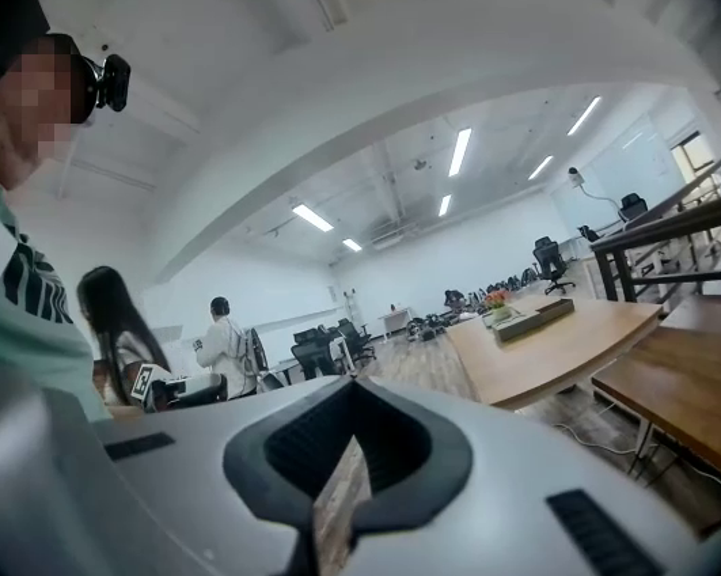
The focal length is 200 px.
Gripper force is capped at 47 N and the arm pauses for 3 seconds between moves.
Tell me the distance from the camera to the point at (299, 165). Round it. roughly 1.1 m
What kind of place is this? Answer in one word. Office
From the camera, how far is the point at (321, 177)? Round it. roughly 3.2 m
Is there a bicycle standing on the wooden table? No, there isn't.
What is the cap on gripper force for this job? 47 N
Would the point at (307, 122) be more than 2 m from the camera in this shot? no
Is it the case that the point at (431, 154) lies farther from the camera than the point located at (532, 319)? yes
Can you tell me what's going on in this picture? A wide-angle view past a gripper with dark jaws shows a bright white room with people on the left, black office chairs, and a wooden table holding flowers and a tray-like object.
